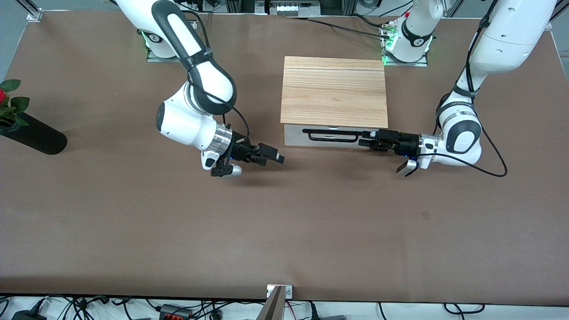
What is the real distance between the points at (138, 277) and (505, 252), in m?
1.264
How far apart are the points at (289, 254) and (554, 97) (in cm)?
127.2
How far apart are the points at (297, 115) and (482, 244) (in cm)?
79.0
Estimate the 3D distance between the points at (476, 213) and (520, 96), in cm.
56.3
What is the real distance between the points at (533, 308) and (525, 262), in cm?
14.3
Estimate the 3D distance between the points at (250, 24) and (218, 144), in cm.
81.1
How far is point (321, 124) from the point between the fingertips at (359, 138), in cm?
13.3
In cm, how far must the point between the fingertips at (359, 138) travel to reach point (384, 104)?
13.9
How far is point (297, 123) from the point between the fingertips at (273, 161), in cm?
15.1
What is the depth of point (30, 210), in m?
1.055
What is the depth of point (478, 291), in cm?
96.7
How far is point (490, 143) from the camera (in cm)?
113.9
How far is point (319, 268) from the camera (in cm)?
99.3
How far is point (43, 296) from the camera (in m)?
0.967
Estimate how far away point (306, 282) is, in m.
0.974
